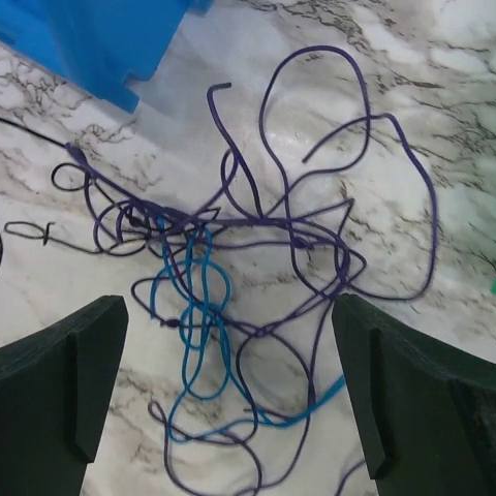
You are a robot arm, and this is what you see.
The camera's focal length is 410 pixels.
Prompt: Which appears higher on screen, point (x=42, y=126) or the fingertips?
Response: Point (x=42, y=126).

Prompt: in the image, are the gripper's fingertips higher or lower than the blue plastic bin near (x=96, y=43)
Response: Lower.

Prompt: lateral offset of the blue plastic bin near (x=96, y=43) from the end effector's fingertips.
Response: Left: 5 centimetres.

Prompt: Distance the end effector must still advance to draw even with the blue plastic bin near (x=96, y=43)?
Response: 7 centimetres.

